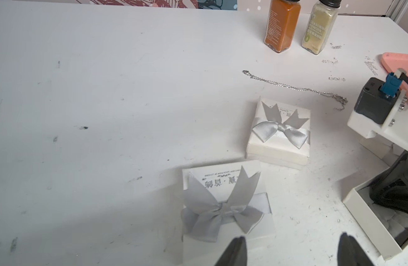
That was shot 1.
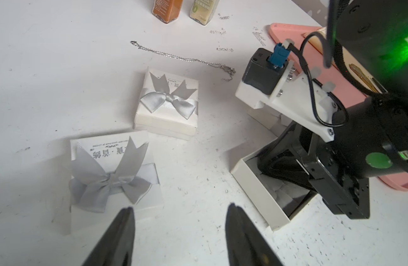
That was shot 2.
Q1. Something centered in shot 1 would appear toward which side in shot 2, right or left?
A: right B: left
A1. B

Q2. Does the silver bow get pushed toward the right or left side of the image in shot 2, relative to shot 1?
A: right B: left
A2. B

